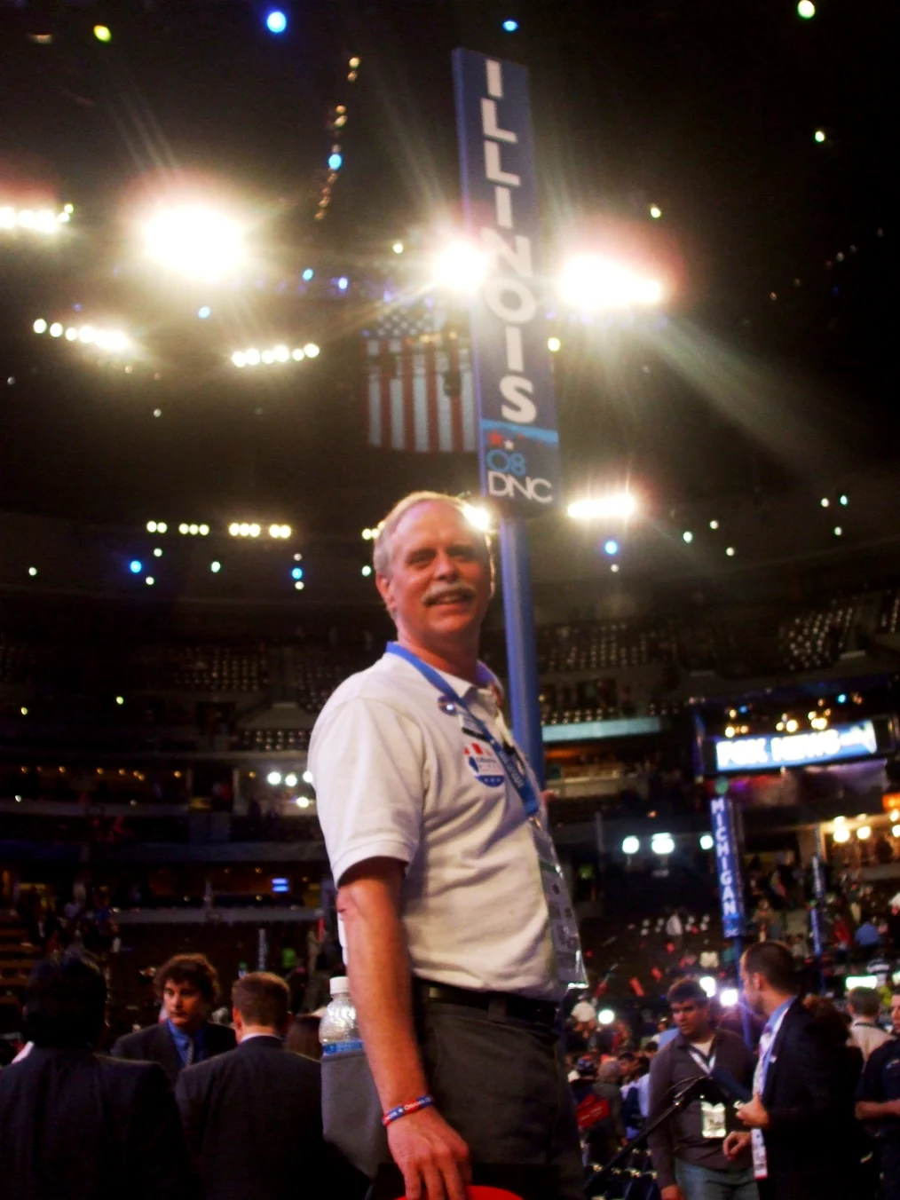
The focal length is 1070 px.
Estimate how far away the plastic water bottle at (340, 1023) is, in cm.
179.9
